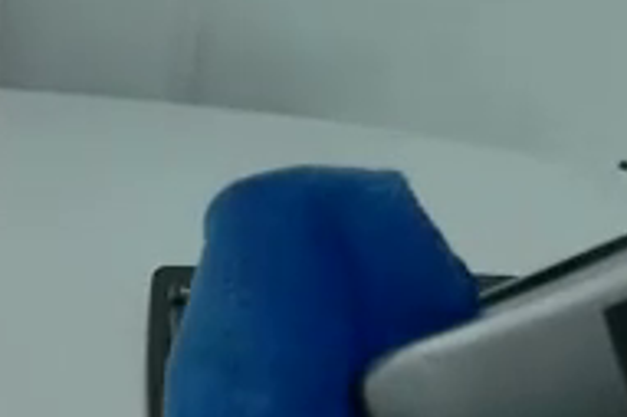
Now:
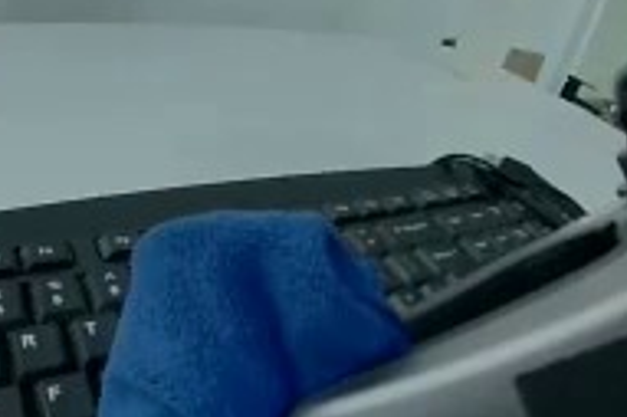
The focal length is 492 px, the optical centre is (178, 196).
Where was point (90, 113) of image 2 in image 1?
hidden
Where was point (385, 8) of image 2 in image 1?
[568, 130]
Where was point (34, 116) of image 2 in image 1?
hidden
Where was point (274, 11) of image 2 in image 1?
[467, 124]
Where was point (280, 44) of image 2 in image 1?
[480, 159]
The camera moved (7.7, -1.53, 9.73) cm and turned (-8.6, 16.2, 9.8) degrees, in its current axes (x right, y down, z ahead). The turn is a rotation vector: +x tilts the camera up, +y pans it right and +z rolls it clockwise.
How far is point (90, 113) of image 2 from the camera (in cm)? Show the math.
Match in image 1: hidden, so can't triangulate
Depth by eye ≈ 32.5 cm
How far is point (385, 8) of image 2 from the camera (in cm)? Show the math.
Match in image 1: (568, 130)
Lens distortion: too large to triangulate
Depth by eye ≈ 88.8 cm
